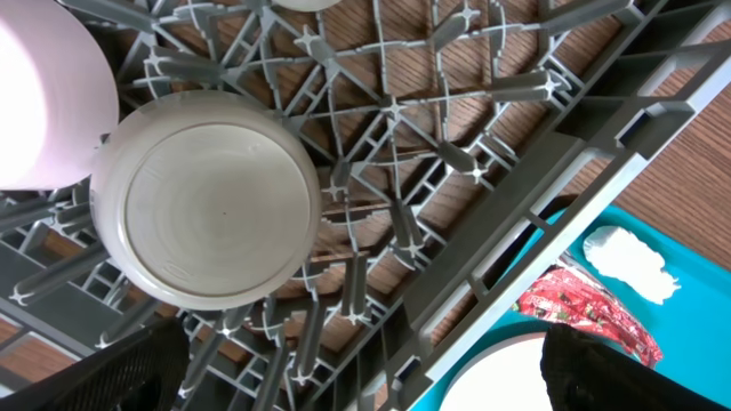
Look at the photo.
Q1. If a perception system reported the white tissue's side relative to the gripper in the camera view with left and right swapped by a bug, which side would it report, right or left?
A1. left

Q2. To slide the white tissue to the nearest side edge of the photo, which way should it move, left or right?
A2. right

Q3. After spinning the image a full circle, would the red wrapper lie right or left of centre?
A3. right

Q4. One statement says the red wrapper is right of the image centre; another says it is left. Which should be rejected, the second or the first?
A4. the second

